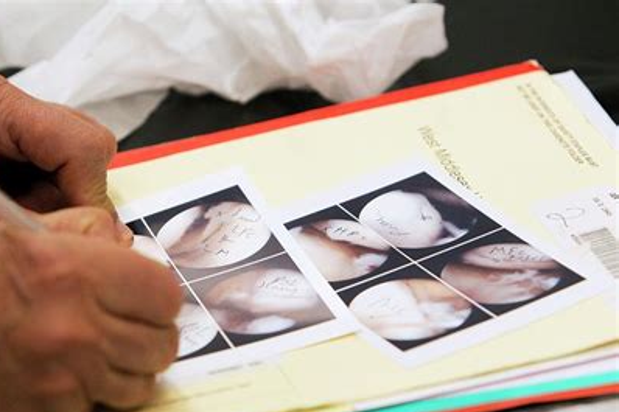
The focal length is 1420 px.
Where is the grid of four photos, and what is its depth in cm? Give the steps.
Location: (423, 260)
Endpoints: (293, 235), (582, 279)
Apparent size = √((582 - 293)² + (279 - 235)²) = 292 px
Real size ≈ 12.9 cm
Distance from the camera = focal length × real size / apparent size = 1420 × 12.9 / 292 = 62.7 cm
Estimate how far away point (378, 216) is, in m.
0.657
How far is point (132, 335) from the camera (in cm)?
54.4
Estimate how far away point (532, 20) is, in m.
0.832
